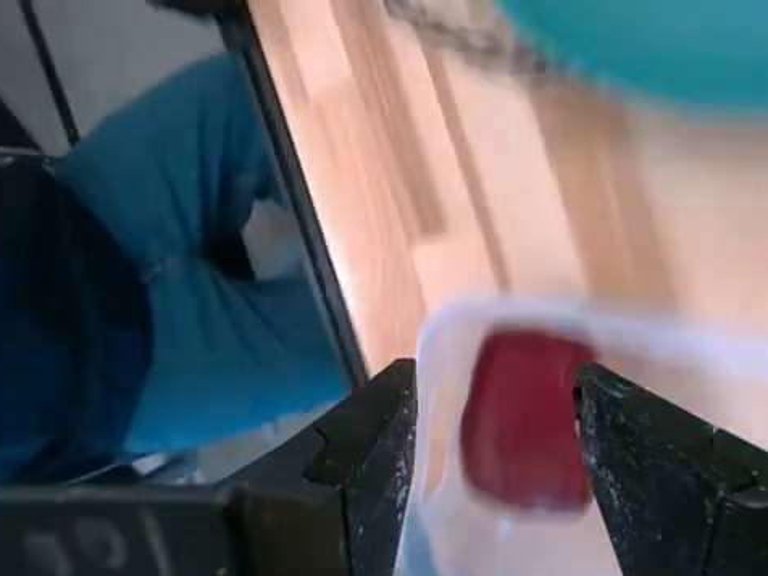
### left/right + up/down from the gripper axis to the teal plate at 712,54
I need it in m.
Right 0.081 m; up 0.070 m.

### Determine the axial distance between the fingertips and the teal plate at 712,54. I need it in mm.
Approximately 104 mm.

